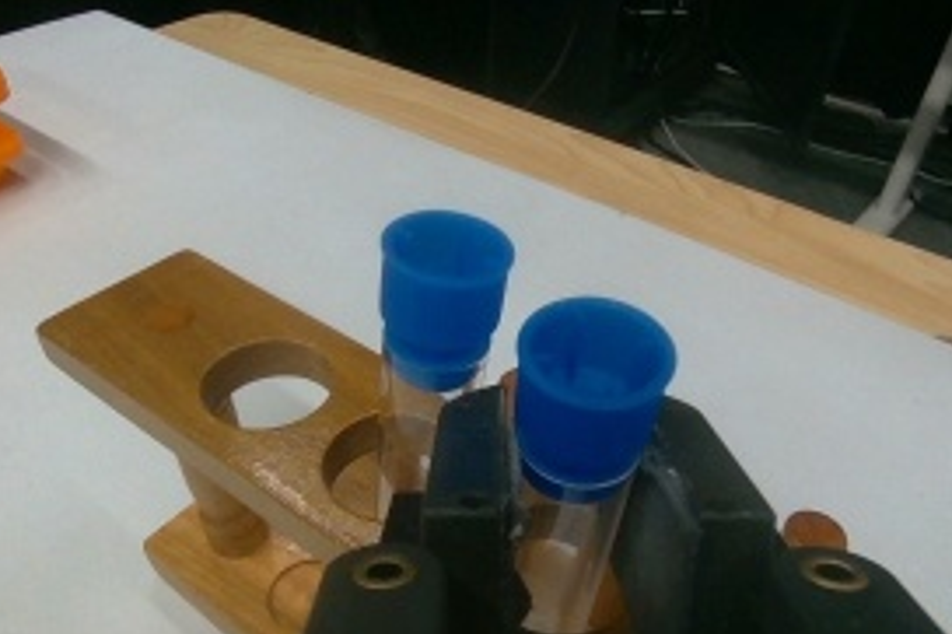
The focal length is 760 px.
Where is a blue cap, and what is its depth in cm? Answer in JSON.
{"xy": [446, 250], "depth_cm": 9.3}
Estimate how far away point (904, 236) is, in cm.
152.4
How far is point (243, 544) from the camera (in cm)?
18.6
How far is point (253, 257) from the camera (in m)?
0.306
